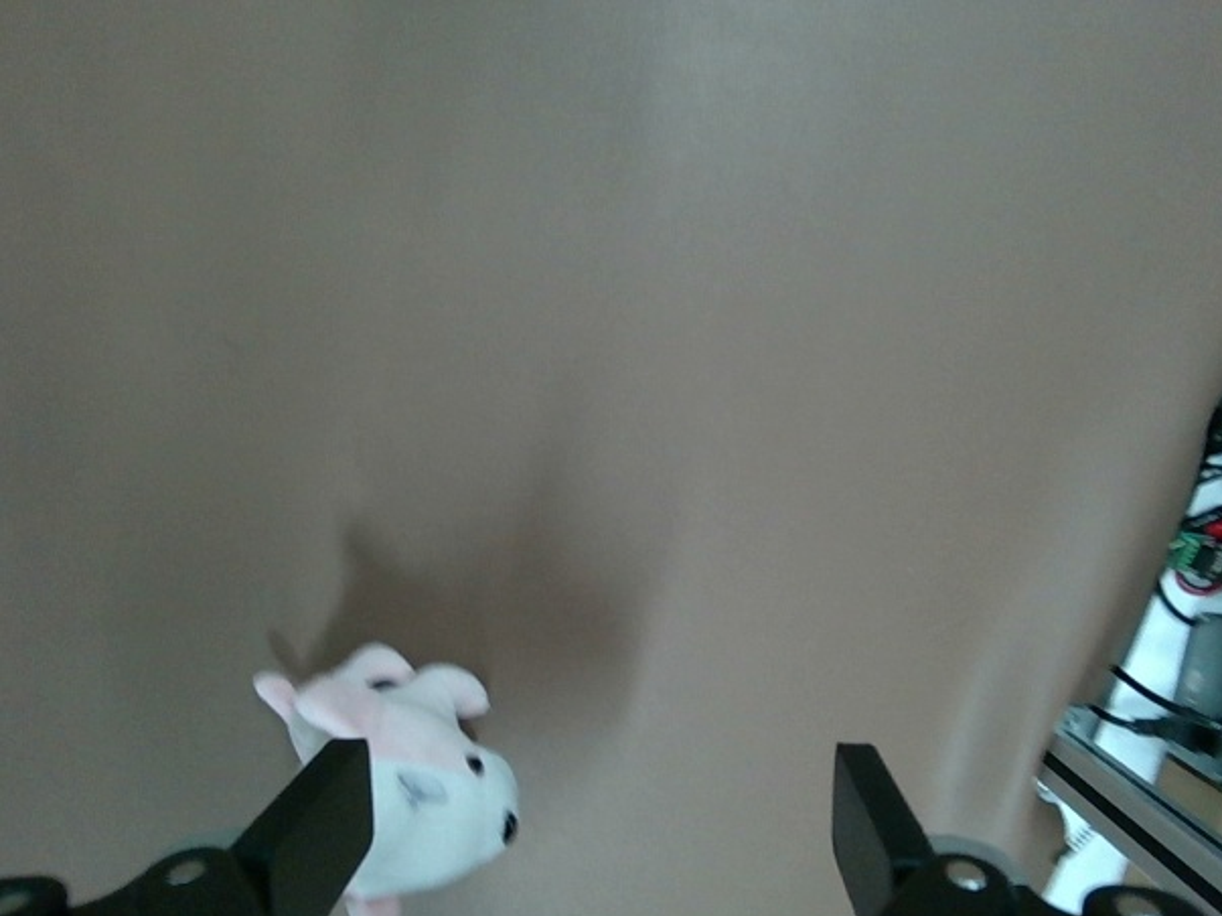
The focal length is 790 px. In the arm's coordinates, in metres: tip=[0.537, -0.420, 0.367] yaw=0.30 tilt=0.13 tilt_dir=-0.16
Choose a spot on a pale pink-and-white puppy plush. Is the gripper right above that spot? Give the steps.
Pale pink-and-white puppy plush: at (408, 779)
Where the gripper would land: (577, 509)
Gap right in the image ~ -0.093 m
Gap up in the image ~ -0.115 m
Image right, in the arm's axes = (cos(yaw), sin(yaw)) = (cos(0.30), sin(0.30)) = (0.955, 0.296)
Image up, in the arm's axes = (-sin(yaw), cos(yaw)) = (-0.296, 0.955)
Move = gap right * image right + gap up * image up = -0.093 * (0.955, 0.296) + (-0.115) * (-0.296, 0.955) = (-0.055, -0.137) m
New position = tip + move = (0.537, -0.420) + (-0.055, -0.137) = (0.482, -0.557) m
Distance to move = sqrt((-0.055)**2 + (-0.137)**2) = 0.148 m
Lined up (within 0.02 m)? 0.148 >= 0.02, so no
